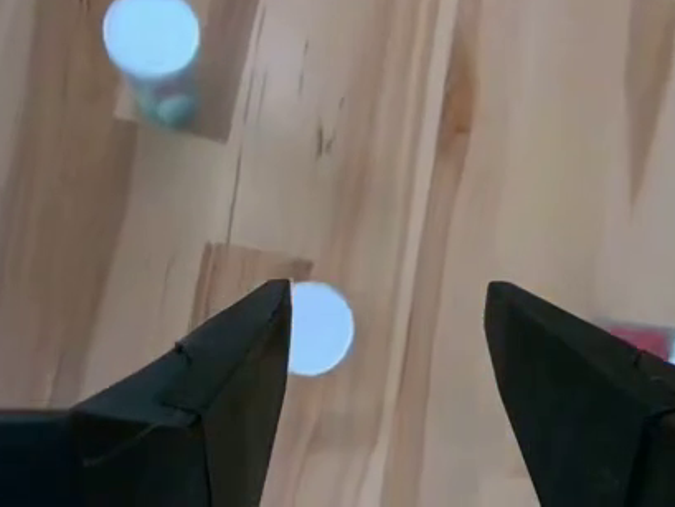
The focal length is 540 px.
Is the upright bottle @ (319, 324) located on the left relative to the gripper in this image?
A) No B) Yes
B) Yes
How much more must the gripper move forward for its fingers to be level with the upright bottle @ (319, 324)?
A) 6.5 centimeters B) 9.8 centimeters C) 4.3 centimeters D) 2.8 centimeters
C) 4.3 centimeters
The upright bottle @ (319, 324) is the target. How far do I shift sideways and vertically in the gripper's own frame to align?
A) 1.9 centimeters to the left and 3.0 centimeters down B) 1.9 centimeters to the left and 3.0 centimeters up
A) 1.9 centimeters to the left and 3.0 centimeters down
